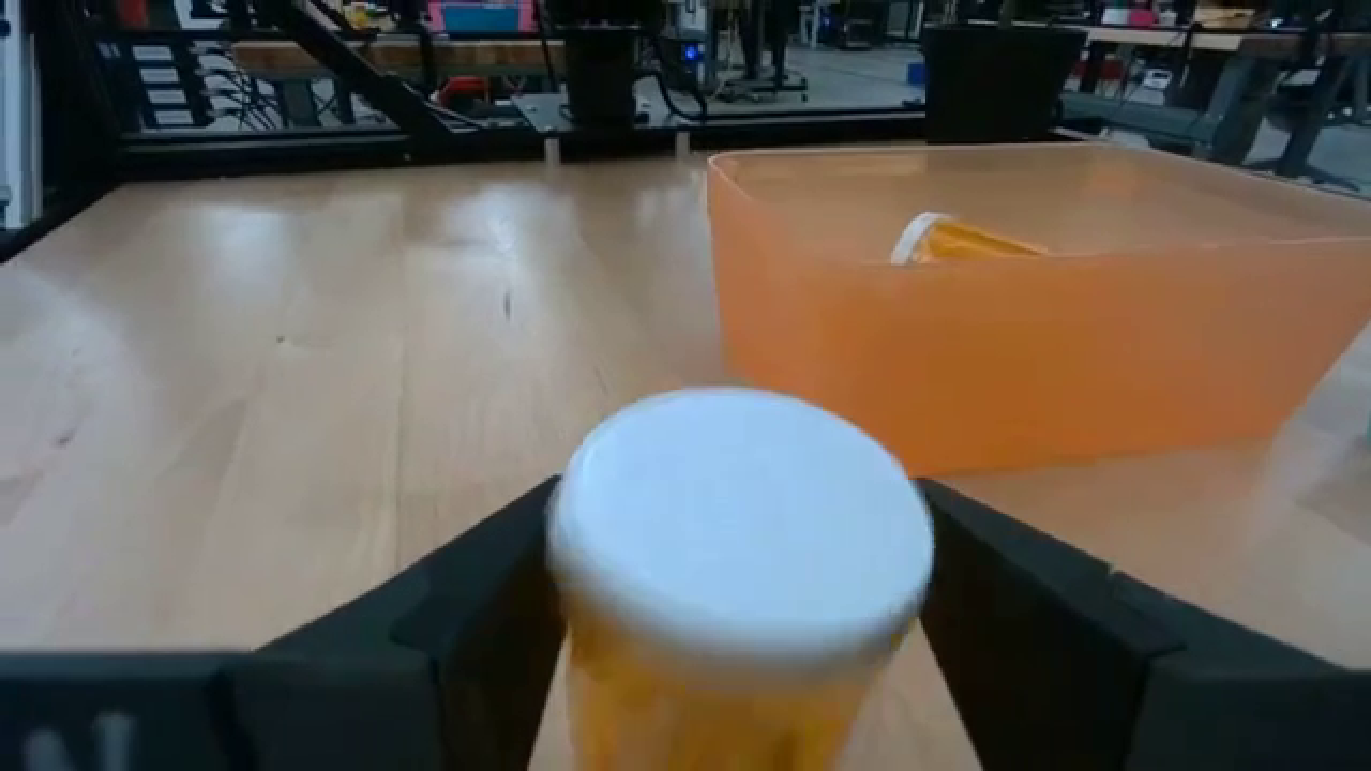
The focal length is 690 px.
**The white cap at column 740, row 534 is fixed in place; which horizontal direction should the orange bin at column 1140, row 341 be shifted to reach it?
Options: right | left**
left

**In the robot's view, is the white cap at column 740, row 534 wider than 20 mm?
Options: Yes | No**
Yes

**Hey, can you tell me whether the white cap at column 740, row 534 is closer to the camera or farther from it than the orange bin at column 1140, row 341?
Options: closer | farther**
closer

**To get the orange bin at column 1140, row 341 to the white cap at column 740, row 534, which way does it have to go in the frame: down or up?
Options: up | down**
down

